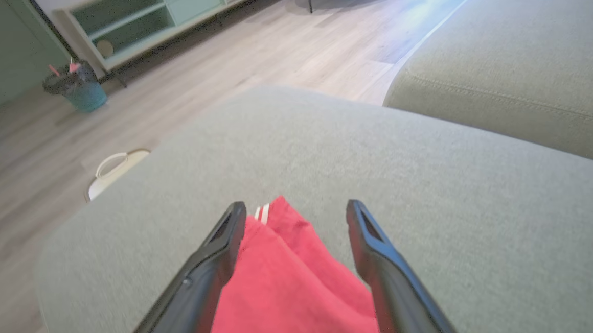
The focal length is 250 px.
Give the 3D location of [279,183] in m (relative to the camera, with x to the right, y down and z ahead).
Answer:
(-0.019, 0.019, 0.284)

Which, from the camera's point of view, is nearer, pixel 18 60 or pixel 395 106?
pixel 395 106

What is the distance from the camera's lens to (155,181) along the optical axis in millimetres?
347

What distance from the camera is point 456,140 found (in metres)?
0.282

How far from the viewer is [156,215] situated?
296mm

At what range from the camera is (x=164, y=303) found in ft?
0.194

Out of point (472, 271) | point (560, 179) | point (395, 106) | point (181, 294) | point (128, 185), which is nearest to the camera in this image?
point (181, 294)

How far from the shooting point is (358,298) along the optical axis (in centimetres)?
14.4

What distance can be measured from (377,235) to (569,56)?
0.517 meters

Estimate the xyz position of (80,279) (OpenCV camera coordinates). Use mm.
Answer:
(-245, 128, 265)

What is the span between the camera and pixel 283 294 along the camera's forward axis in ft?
0.520

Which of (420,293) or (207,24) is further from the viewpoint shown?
(207,24)

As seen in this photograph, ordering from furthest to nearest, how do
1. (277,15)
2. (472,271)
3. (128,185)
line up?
1. (277,15)
2. (128,185)
3. (472,271)

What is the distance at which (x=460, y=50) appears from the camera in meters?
0.463

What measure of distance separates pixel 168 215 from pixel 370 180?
23.3 centimetres

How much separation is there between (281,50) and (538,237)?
1.588 metres

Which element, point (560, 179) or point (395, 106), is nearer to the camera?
point (560, 179)

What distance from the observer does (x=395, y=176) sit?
0.841ft

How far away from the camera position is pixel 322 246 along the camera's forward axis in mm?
178

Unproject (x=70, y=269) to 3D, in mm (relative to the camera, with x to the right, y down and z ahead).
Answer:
(-270, 123, 279)

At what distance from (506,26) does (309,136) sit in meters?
0.448

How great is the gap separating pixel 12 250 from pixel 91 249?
1037 millimetres

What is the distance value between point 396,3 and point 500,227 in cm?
193.8
